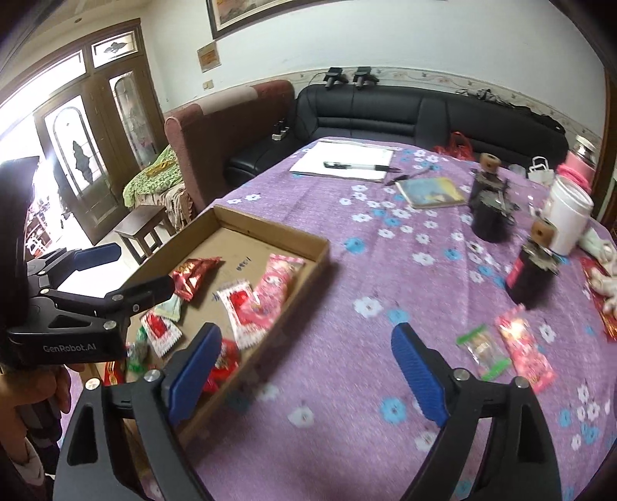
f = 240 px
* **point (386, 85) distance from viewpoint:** 1.149 m.
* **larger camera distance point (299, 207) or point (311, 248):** Point (299, 207).
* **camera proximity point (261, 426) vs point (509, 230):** Point (261, 426).
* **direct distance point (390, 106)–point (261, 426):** 1.438 m.
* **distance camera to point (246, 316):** 0.218 m.
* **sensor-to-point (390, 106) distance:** 1.068 m.
